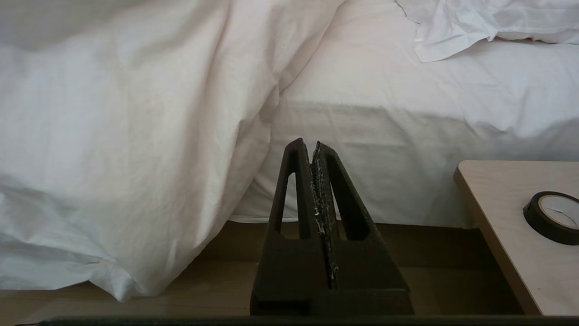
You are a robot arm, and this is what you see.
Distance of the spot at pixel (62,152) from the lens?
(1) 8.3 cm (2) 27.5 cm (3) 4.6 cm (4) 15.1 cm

(2)

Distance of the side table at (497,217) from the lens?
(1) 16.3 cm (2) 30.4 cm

(2)

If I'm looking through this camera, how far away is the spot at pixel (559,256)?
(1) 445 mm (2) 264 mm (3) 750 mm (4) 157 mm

(2)

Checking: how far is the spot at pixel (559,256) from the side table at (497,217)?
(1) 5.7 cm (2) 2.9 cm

(1)

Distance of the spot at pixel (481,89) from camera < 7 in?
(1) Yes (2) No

(2)

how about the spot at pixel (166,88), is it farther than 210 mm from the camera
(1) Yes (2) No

(1)

